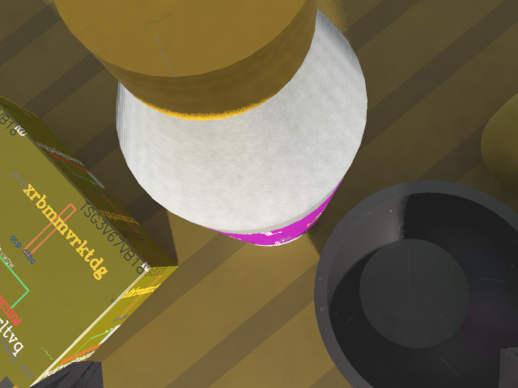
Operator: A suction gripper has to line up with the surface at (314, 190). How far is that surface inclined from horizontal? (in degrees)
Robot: 64
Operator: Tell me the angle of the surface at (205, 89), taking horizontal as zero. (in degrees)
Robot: 90
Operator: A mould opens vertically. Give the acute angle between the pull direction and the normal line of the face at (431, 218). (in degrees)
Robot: 52
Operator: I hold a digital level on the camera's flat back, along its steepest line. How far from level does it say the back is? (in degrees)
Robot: 10
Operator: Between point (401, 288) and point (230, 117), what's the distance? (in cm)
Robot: 14
